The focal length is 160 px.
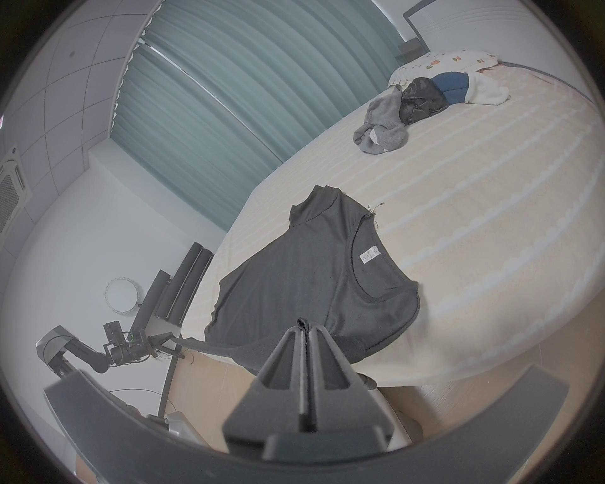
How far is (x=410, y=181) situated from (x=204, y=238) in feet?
9.119

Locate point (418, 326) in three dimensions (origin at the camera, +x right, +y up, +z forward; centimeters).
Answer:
(13.5, -9.7, 15.1)

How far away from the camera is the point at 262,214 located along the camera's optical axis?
83.3cm

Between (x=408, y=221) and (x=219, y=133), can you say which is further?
(x=219, y=133)

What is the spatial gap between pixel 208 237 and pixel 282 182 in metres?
2.085

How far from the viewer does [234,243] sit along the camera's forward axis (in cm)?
89.1

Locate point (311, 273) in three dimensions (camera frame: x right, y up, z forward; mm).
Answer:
(19, -62, 322)

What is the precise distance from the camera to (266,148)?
1.575 meters

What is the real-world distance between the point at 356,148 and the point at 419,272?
1.716 feet

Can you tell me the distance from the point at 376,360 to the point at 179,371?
2760mm

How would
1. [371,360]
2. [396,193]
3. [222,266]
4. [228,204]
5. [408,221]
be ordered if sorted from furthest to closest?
[228,204]
[222,266]
[396,193]
[408,221]
[371,360]

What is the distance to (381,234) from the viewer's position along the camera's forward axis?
266 mm

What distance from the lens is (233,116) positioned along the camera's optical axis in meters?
1.318

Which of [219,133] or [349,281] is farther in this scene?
[219,133]

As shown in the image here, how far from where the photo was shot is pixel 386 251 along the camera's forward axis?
23.9cm

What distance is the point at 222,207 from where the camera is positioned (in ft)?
7.579

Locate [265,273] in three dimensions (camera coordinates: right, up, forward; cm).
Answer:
(-10.1, -8.6, 44.5)

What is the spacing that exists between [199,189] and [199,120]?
994 mm

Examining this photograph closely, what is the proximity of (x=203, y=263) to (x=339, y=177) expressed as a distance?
2410 millimetres

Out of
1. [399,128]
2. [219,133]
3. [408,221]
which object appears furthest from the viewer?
[219,133]

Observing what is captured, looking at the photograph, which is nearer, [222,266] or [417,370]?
[417,370]

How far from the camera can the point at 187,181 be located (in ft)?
6.477

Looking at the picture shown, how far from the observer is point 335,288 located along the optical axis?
0.261m
